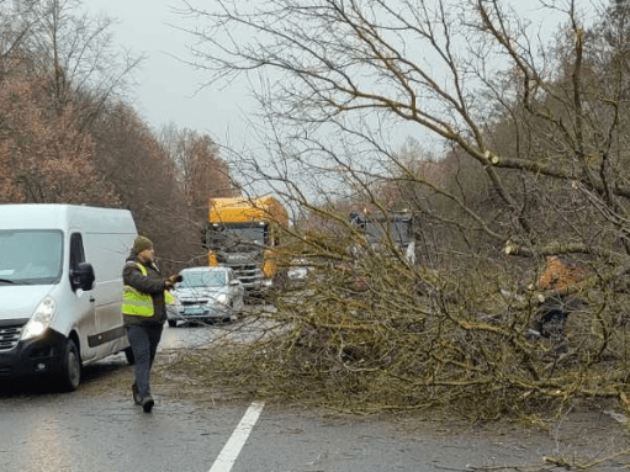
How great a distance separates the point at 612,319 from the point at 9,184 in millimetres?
24427

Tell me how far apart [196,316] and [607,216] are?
17.0 feet

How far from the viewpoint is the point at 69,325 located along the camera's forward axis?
36.8 ft

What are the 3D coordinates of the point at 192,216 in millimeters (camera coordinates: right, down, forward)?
(-1570, -254, 12114)

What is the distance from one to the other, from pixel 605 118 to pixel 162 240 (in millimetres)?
7525

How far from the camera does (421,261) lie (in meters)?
9.88

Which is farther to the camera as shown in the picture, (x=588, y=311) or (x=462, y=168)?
(x=462, y=168)

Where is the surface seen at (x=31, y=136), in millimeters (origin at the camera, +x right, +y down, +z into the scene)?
(-10192, -3589, 33782)

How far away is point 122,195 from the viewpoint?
48.6m

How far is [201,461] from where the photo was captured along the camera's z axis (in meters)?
7.10

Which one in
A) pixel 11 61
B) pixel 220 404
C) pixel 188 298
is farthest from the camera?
pixel 11 61

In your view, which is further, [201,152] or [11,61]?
[11,61]

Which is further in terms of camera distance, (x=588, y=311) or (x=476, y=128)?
(x=476, y=128)

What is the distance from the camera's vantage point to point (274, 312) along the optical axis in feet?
33.8

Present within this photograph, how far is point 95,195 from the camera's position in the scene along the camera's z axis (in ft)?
128

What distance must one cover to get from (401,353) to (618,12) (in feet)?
19.8

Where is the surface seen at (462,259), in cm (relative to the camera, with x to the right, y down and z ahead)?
(158, 25, 1010)

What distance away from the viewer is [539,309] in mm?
8745

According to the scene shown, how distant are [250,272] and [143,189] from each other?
1570 inches

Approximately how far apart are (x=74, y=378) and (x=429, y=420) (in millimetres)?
4756

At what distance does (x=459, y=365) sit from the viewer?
28.1ft

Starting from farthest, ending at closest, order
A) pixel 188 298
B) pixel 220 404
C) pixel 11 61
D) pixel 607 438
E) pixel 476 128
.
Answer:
1. pixel 11 61
2. pixel 188 298
3. pixel 476 128
4. pixel 220 404
5. pixel 607 438

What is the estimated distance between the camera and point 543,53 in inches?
461
